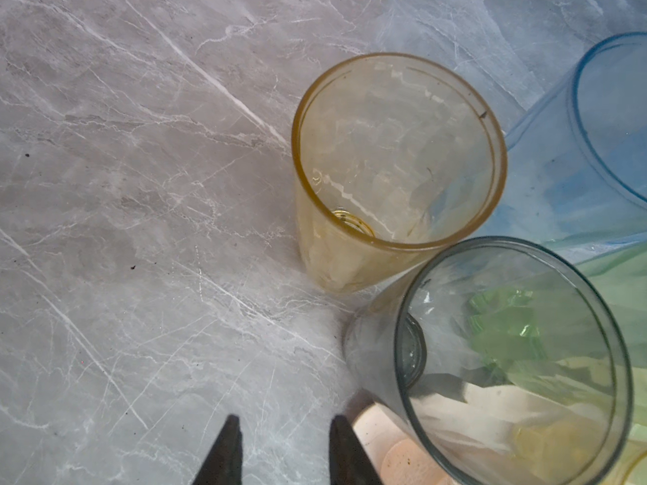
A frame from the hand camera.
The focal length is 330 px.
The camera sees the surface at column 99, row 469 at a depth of 0.206 metres.
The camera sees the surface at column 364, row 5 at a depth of 0.332 metres.
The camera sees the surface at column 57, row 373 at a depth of 0.214 metres.
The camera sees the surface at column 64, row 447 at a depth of 0.206 metres.
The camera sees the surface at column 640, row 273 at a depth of 0.148 metres.
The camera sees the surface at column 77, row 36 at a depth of 0.277 metres.
